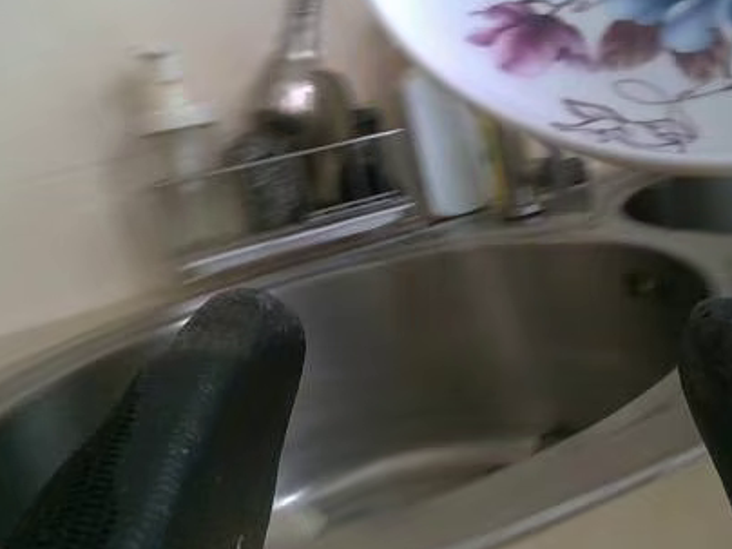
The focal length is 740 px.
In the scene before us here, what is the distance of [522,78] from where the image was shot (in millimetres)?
174

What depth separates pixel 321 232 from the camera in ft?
1.917

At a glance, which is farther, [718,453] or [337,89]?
[337,89]

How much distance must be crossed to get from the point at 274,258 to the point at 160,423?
0.511 m

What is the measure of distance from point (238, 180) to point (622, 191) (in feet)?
1.059

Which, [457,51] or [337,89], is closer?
[457,51]

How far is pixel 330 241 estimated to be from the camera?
1.935 feet

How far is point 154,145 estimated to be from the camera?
572 millimetres

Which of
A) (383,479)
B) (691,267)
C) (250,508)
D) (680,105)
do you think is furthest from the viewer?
(383,479)

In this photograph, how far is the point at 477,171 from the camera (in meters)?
0.636

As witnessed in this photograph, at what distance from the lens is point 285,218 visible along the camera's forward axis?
23.19 inches

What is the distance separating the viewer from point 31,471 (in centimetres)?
40.5

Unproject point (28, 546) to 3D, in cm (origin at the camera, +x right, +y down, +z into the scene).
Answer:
(-2.6, 2.1, 6.2)

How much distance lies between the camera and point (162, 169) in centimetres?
57.8

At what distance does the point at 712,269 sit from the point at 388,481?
0.958ft

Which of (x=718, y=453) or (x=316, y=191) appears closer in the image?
(x=718, y=453)

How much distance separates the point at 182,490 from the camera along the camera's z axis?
6.4 centimetres

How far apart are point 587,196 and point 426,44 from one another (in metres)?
0.477

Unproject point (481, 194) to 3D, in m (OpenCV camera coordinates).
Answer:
(0.101, -0.070, 0.639)

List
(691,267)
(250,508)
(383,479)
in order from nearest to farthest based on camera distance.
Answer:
(250,508)
(691,267)
(383,479)

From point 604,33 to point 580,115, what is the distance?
3.0 cm

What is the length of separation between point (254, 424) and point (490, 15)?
14.3 cm

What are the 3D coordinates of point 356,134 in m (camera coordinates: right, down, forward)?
(-0.007, -0.111, 0.590)
